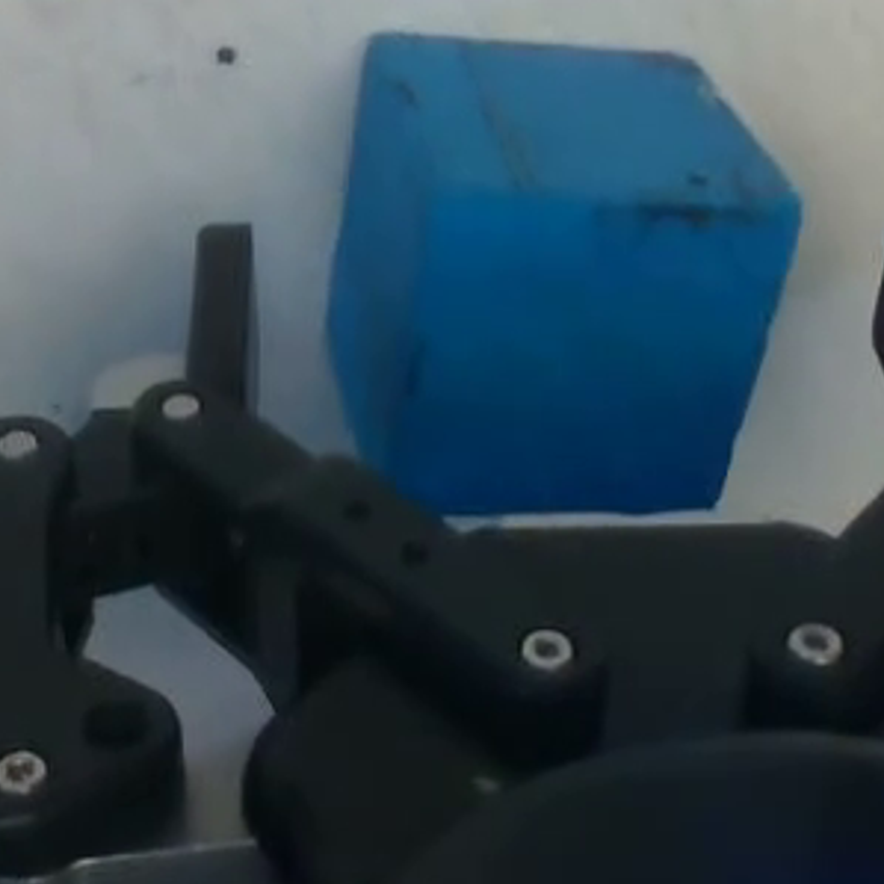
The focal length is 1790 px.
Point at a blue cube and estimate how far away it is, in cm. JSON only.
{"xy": [569, 238], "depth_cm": 21.8}
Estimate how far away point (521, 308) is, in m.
0.22
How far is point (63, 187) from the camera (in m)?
0.26
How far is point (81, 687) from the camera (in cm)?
15.0
